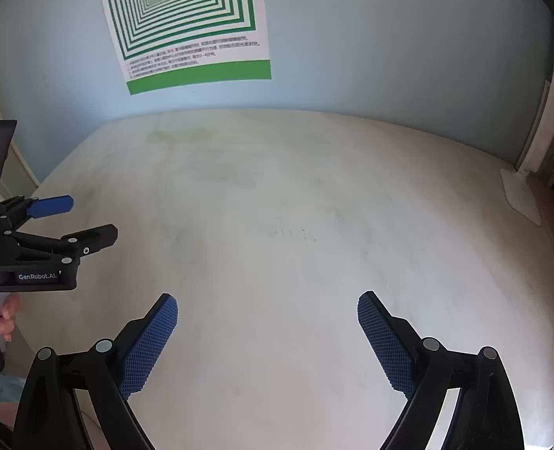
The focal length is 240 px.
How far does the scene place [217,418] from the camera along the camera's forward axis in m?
0.16

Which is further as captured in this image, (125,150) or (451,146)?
(125,150)

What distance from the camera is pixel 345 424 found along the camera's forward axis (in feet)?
0.49

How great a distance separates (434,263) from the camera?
0.25m

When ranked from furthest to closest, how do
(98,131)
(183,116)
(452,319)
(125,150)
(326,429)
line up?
(98,131), (183,116), (125,150), (452,319), (326,429)

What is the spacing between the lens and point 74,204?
0.36 metres

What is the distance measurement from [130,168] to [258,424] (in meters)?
0.48

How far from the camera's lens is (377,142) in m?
0.42

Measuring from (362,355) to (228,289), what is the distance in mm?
152

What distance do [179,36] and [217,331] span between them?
2.055 feet

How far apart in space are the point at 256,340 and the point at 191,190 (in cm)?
24.5

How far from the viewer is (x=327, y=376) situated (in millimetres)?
181

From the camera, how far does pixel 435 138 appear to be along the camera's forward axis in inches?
17.30

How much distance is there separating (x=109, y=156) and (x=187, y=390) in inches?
21.23

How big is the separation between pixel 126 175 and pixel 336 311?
0.44m

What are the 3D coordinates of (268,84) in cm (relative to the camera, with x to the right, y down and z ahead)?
(-1.7, -32.8, 48.8)

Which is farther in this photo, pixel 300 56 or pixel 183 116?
pixel 183 116

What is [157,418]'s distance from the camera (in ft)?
0.49

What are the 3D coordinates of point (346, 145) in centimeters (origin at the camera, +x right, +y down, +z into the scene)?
(12.9, -14.7, 41.3)

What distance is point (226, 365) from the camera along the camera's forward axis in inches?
7.58

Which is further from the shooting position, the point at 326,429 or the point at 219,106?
the point at 219,106

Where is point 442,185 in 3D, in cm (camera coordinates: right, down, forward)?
(28.5, -6.9, 33.6)

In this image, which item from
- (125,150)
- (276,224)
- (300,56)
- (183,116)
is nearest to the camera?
(276,224)
